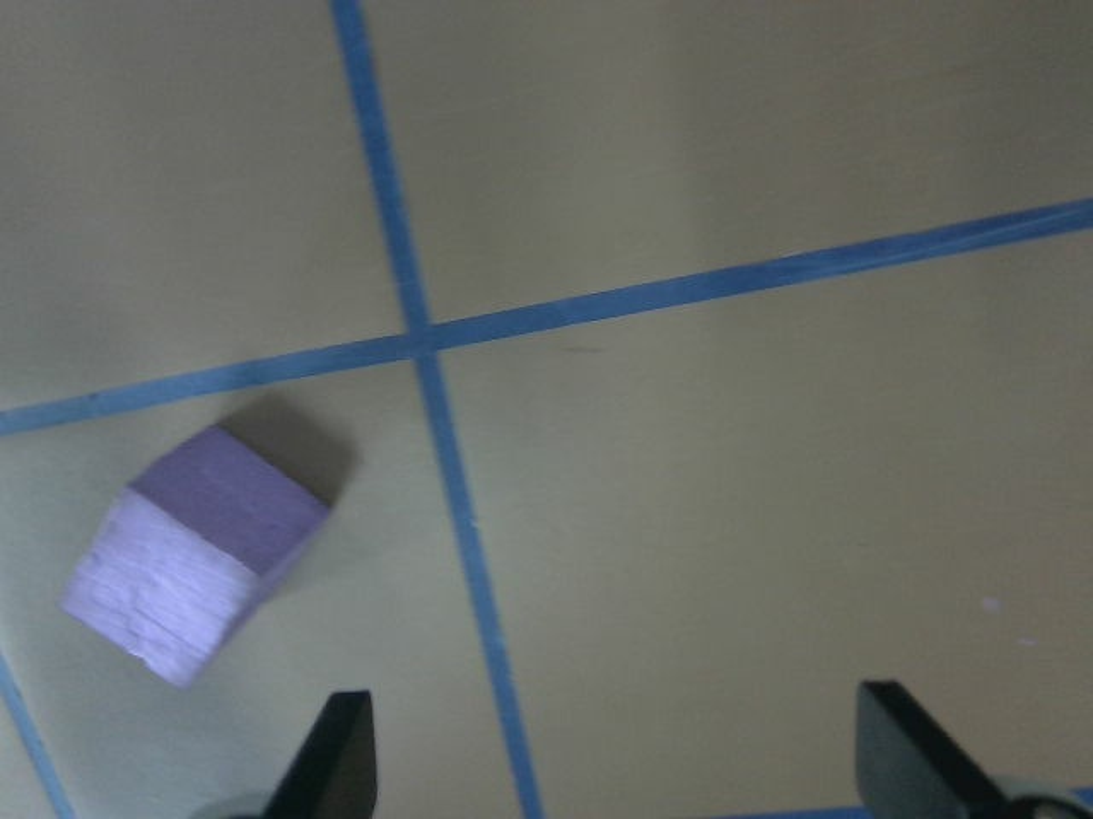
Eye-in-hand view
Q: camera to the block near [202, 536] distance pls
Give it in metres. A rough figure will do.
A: 0.28m
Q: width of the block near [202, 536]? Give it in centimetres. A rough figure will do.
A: 6cm
